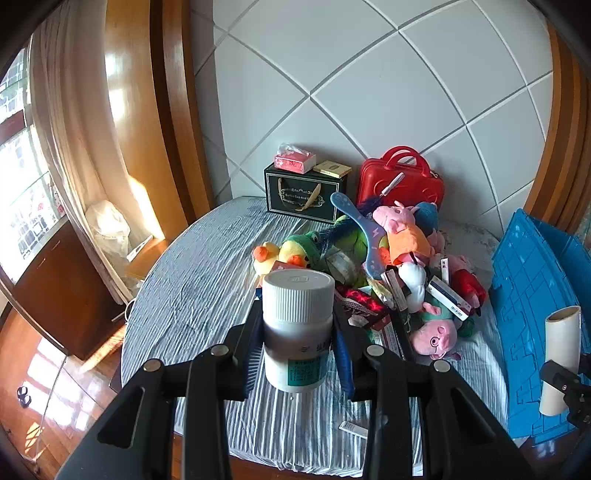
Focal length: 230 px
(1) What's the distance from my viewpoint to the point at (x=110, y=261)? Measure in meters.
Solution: about 1.145m
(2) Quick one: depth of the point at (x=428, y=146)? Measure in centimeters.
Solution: about 68.6cm
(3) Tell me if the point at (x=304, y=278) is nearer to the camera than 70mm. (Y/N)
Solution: N
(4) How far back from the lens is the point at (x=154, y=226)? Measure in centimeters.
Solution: about 105.0cm
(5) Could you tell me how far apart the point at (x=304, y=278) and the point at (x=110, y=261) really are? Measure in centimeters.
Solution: about 161.4cm
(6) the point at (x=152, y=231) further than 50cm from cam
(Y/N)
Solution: Y
